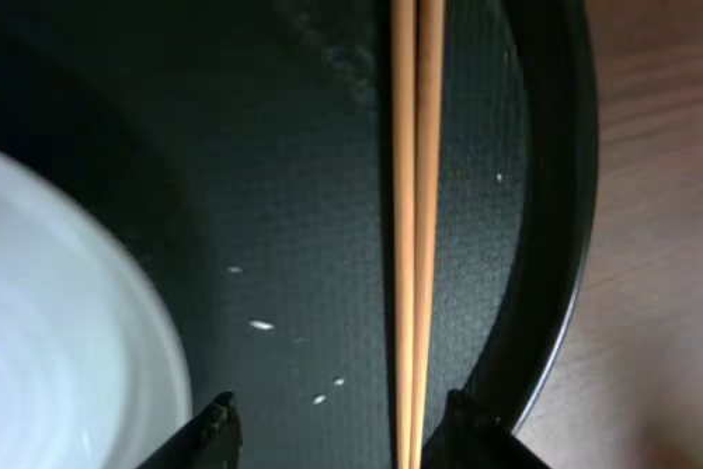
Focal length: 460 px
fingers to the white plate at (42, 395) forward along the approach axis (m): 0.044
the white plate lateral position vs fingertips (m): left by 0.100
